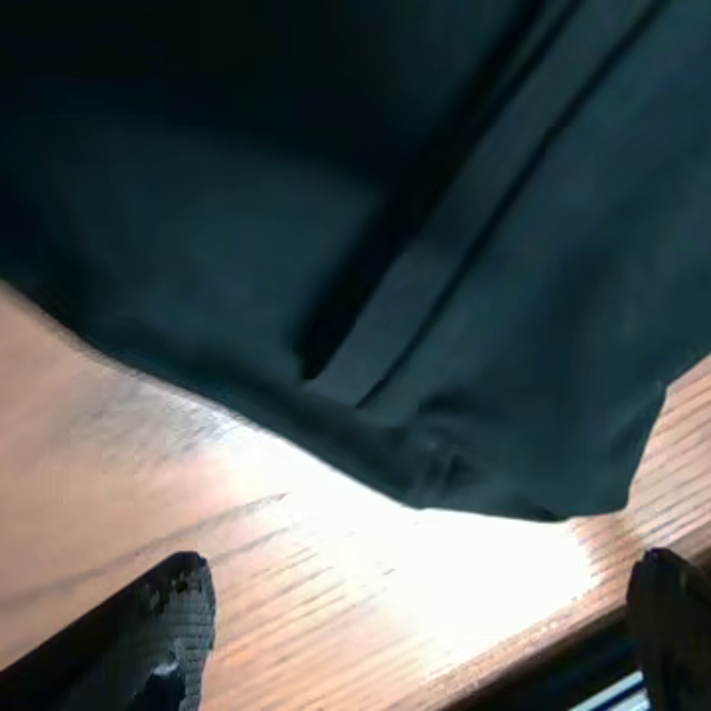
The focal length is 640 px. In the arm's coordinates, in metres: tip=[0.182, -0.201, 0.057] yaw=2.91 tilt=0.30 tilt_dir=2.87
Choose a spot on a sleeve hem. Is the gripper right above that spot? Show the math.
Sleeve hem: at (439, 376)
Where the gripper would land: (333, 373)
Offset right in the picture ≈ 0.027 m
Offset up in the picture ≈ -0.004 m
Picture right, in the arm's axes = (cos(yaw), sin(yaw)) = (cos(2.91), sin(2.91)) = (-0.973, 0.230)
Picture up, in the arm's axes = (-sin(yaw), cos(yaw)) = (-0.230, -0.973)
Move = offset right × picture right + offset up × picture up = 0.027 × (-0.973, 0.230) + (-0.004) × (-0.230, -0.973) = (-0.025, 0.010) m
Goal = tip + move = (0.182, -0.201) + (-0.025, 0.010) = (0.157, -0.191) m
Length of the move = √((-0.025)² + 0.010²) = 0.027 m
Lined up (within 0.02 m)? 0.027 ≥ 0.02, so no
